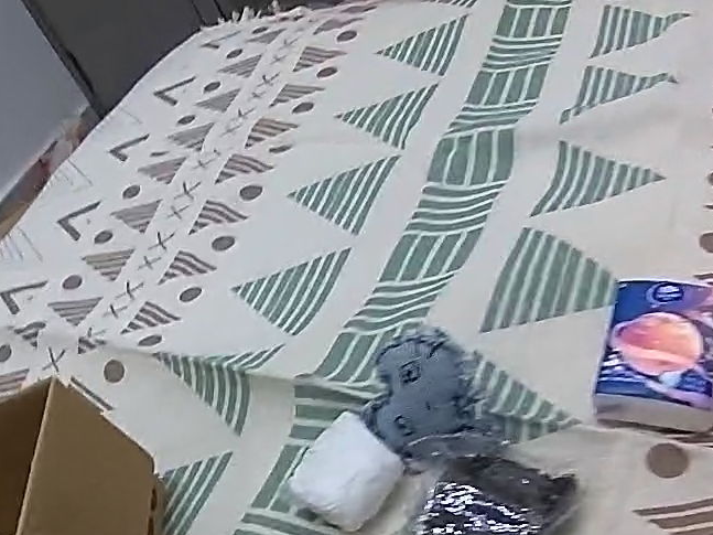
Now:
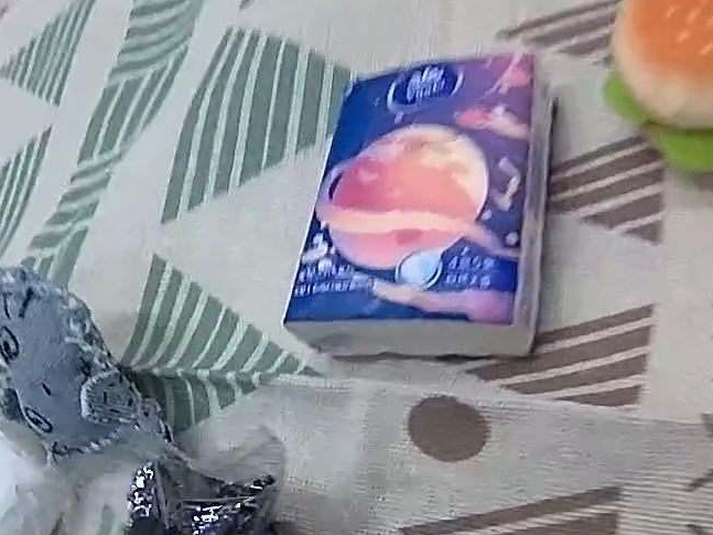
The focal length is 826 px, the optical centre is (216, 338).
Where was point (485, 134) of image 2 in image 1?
[699, 323]
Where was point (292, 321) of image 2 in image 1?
[599, 393]
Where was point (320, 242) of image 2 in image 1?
[614, 357]
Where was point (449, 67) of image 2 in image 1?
[681, 287]
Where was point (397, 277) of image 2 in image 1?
[659, 380]
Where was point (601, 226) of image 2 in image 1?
out of view
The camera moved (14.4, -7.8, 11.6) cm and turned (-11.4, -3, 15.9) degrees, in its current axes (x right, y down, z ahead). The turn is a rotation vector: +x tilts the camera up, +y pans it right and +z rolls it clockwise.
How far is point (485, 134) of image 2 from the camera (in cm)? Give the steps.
Same point in image 1: (699, 323)
Lens distortion: too large to triangulate
Depth ≈ 16.3 cm
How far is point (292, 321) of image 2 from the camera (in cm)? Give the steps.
Same point in image 1: (599, 393)
Lens distortion: too large to triangulate
Depth ≈ 17.3 cm
